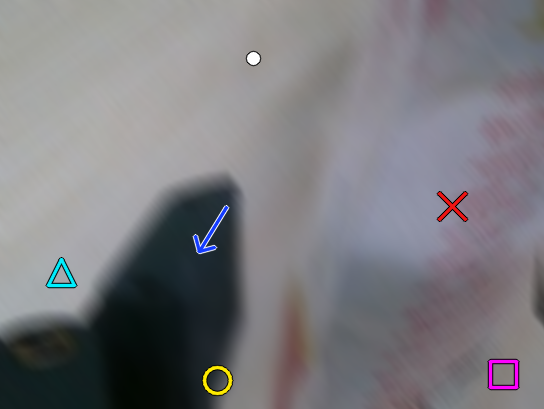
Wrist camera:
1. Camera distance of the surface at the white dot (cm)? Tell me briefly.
The camera is 33.8 centimeters from the surface at the white dot.
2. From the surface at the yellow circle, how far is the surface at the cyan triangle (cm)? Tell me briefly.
Best guess: 16.3 centimeters.
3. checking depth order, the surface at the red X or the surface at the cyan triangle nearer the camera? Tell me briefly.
The surface at the red X.
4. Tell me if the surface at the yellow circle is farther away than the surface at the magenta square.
No.
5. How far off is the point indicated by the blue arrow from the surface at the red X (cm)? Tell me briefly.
Somewhere around 4.3 centimeters.
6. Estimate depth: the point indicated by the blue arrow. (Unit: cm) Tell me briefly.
I'd say 9.0 centimeters.
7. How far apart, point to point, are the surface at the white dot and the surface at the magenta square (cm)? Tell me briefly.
~19.8 centimeters
